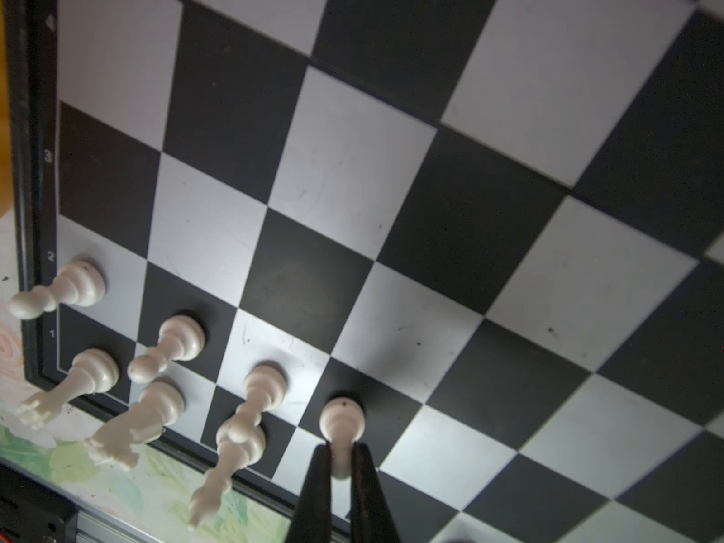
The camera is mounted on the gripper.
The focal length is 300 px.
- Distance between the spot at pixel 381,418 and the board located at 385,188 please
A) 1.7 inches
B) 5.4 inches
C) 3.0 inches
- C
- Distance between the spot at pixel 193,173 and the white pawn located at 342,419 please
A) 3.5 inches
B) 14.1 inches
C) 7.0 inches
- A
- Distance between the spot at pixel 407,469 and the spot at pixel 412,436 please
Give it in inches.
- 0.6 inches
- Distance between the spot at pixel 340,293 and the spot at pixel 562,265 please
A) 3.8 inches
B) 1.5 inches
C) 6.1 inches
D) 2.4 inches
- D
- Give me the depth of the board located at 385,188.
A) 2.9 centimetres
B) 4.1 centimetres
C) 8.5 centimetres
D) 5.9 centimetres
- C
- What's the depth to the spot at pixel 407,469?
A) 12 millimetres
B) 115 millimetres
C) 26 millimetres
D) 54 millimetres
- B
